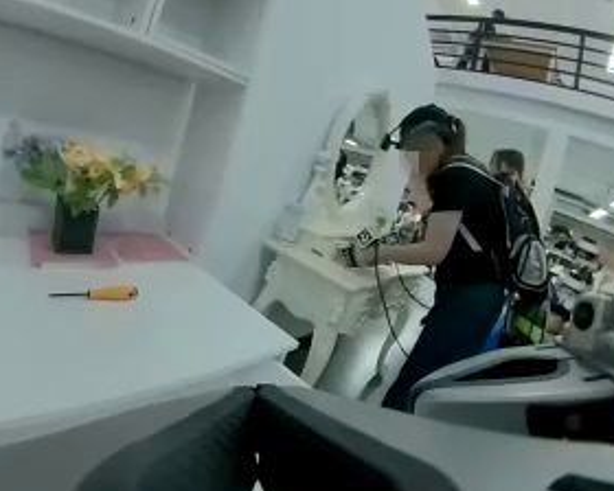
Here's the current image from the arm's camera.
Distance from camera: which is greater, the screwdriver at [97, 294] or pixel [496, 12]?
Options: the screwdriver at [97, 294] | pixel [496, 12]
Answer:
pixel [496, 12]
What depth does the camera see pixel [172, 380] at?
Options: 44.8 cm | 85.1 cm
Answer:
44.8 cm
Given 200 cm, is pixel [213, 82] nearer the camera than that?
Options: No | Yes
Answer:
Yes
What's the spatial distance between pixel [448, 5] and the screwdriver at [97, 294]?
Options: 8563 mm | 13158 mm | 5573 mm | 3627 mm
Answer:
5573 mm
